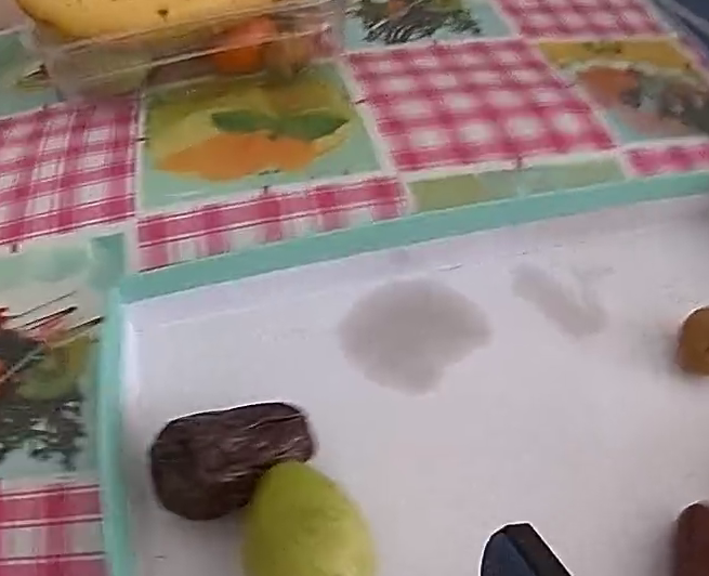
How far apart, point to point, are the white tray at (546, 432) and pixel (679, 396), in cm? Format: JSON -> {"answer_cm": 6.1}
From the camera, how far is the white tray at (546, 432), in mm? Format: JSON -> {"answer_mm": 230}
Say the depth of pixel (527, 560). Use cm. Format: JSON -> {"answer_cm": 9.6}
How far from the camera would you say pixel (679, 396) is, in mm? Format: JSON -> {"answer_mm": 239}
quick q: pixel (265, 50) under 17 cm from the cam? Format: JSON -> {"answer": false}
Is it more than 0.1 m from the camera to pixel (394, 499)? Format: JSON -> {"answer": true}
